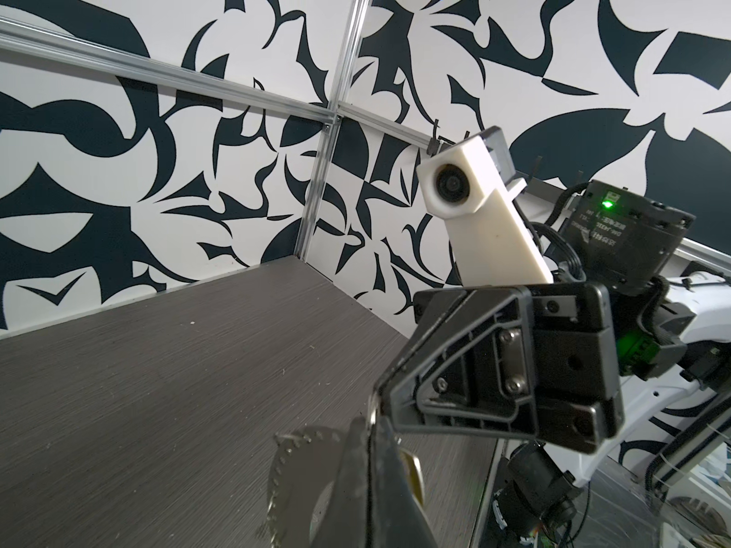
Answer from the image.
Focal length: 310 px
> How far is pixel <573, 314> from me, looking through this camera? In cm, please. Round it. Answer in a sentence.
The z-distance from the camera to pixel <573, 314> is 14 centimeters.
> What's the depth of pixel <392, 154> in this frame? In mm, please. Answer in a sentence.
Looking through the camera, pixel <392, 154> is about 808 millimeters away.
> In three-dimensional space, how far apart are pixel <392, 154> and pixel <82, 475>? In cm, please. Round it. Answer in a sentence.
The segment joining pixel <392, 154> and pixel <82, 475> has a length of 79 centimeters.
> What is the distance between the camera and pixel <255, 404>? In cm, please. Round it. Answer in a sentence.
The estimated depth of pixel <255, 404> from the camera is 53 centimeters.
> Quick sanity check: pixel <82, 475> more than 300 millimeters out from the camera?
yep
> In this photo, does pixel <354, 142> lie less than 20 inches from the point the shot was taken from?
nope
